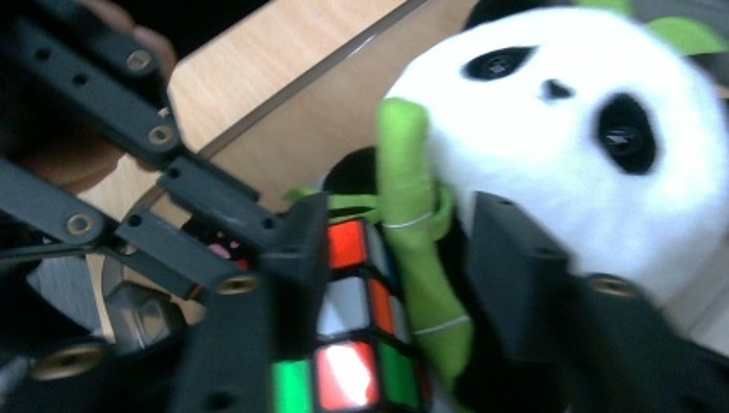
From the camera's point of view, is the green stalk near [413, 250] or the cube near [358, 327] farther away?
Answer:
the green stalk
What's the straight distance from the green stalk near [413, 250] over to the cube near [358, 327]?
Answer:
1.8 inches
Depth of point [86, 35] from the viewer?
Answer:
3.7 inches
